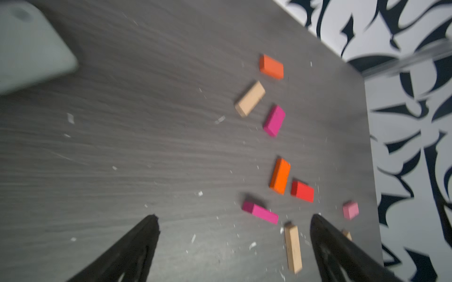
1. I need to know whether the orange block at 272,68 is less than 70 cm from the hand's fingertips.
yes
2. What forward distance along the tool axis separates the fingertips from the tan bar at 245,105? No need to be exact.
roughly 22 cm
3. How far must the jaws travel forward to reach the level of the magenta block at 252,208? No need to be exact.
roughly 12 cm
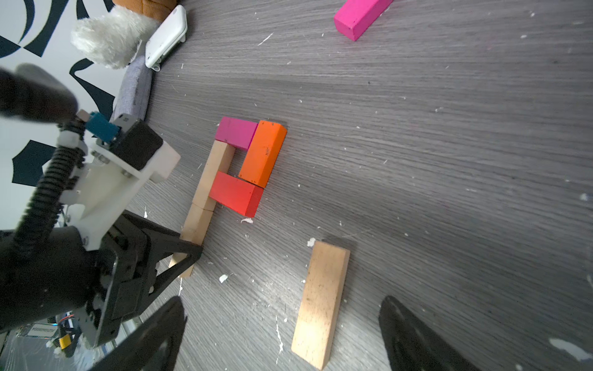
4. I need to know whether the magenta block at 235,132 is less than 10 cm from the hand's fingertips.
no
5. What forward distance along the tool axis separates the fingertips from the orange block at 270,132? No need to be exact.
roughly 14 cm
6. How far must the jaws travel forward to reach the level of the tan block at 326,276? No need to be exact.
roughly 4 cm
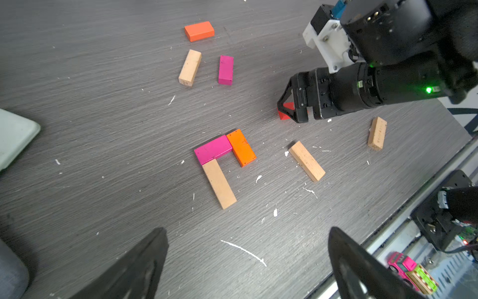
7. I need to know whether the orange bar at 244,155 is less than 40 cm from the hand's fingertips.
yes
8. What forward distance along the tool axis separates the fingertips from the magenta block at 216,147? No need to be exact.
roughly 19 cm
